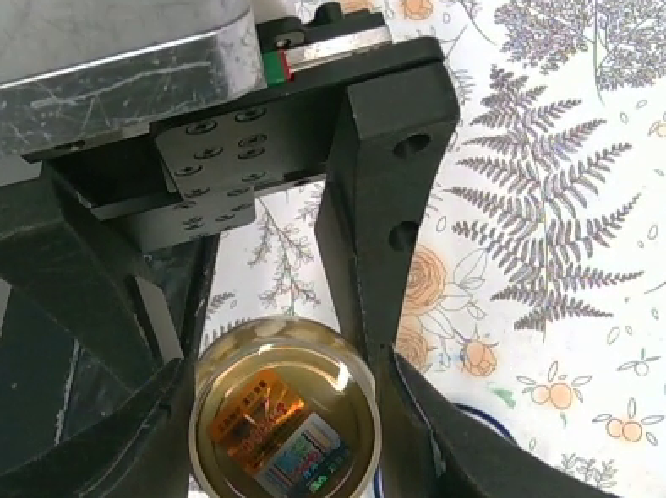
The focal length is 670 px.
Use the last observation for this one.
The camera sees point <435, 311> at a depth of 36.2 cm.
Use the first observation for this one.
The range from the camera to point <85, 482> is 7.5 cm.
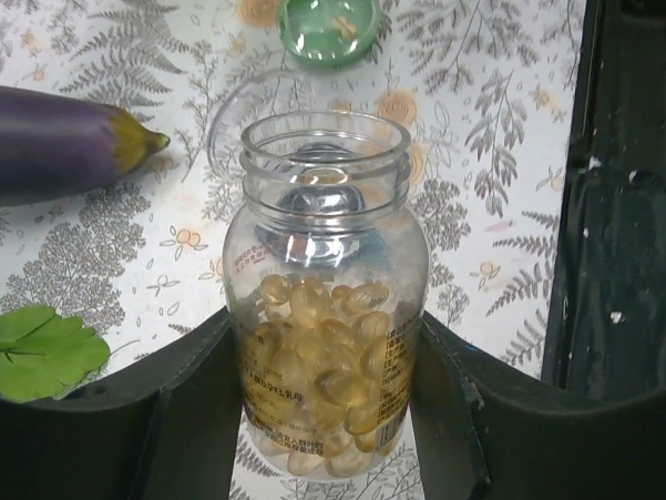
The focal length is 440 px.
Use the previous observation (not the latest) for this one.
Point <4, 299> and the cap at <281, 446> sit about 33.7 cm from each other.
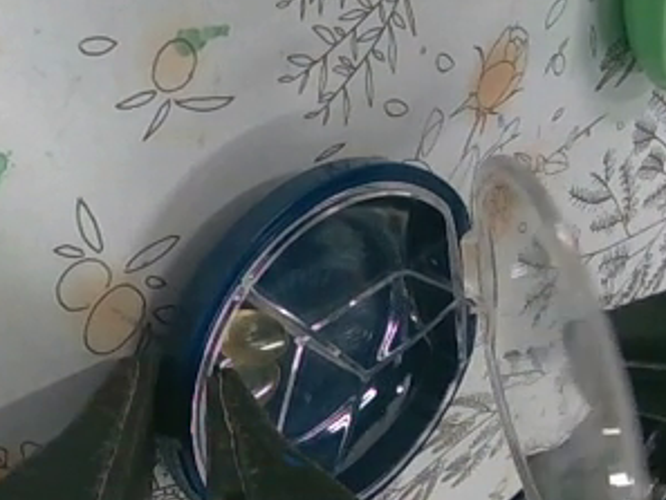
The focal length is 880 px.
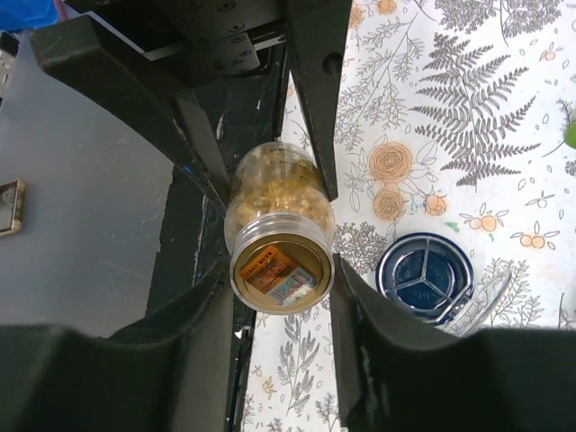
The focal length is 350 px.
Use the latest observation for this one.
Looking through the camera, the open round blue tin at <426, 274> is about 28.9 cm away.
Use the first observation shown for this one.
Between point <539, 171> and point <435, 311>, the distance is 9.8 cm.
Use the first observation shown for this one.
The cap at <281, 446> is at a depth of 13.3 cm.
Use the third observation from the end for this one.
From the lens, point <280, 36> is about 31.5 cm away.
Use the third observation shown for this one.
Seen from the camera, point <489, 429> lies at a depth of 26.5 cm.
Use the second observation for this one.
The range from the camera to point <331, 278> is 9.1 cm.
